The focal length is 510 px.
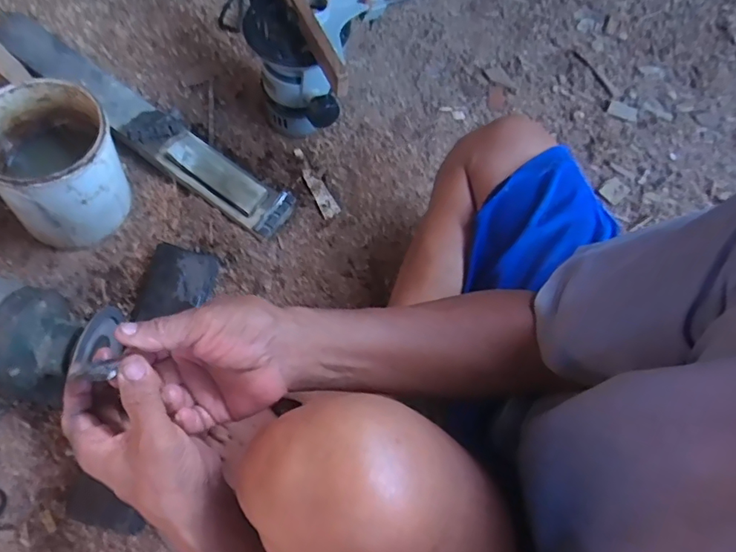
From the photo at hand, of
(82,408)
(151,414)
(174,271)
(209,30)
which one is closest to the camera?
(151,414)

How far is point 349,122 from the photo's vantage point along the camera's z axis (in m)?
0.917

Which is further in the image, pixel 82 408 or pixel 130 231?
pixel 130 231

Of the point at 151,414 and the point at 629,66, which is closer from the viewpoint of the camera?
the point at 151,414

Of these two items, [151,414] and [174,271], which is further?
[174,271]

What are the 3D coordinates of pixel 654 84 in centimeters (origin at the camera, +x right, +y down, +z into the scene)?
(49.9, -34.2, 100.2)

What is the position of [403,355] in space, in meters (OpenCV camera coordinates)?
(0.024, 0.060, 0.397)

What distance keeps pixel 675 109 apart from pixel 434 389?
84.1 cm

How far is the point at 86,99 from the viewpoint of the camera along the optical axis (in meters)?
0.657

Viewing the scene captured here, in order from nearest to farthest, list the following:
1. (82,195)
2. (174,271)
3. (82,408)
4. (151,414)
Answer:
(151,414), (82,408), (82,195), (174,271)

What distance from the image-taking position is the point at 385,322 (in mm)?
400

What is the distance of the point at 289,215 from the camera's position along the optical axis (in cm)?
80.6

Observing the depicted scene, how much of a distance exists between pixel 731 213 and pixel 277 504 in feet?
0.930

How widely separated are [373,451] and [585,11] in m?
1.041

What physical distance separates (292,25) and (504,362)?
1.919 ft

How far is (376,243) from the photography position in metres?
0.825

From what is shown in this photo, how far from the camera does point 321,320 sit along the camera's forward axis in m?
0.381

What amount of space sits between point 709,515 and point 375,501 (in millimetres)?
143

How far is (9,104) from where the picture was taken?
646 mm

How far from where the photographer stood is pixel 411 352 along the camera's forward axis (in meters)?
0.398

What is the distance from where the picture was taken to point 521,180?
61.9cm

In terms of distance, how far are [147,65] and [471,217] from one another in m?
0.683

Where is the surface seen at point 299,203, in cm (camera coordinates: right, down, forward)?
(-11.5, -11.8, 82.7)
